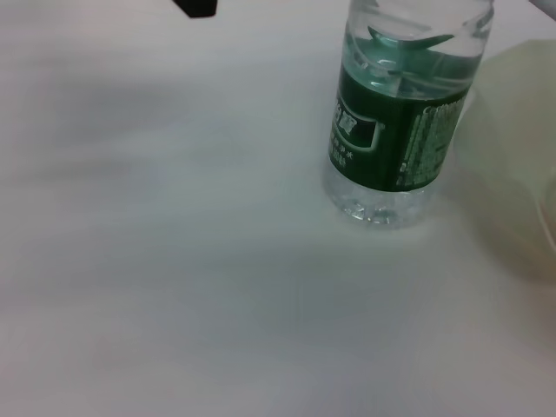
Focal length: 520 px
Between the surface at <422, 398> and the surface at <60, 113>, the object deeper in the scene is the surface at <60, 113>.
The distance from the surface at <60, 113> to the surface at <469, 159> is 9.6 in.
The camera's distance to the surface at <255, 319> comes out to 9.3 in.
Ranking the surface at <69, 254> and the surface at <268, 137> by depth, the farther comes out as the surface at <268, 137>.
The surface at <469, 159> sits 10.4 in from the camera.
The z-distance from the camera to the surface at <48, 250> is 10.1 in.
